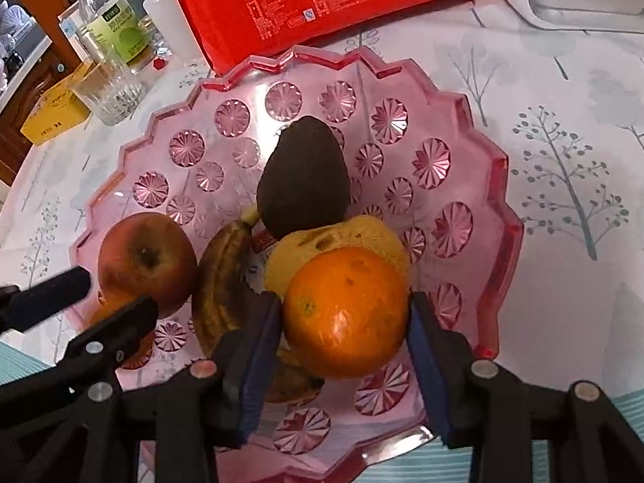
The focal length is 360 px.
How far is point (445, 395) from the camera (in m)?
0.071
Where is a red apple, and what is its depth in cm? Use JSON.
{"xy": [144, 257], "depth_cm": 17.4}
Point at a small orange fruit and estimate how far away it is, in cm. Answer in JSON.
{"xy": [345, 307], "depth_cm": 10.2}
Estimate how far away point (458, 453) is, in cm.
15.2
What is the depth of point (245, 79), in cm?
25.1
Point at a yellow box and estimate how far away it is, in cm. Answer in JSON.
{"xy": [56, 112], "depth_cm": 41.9}
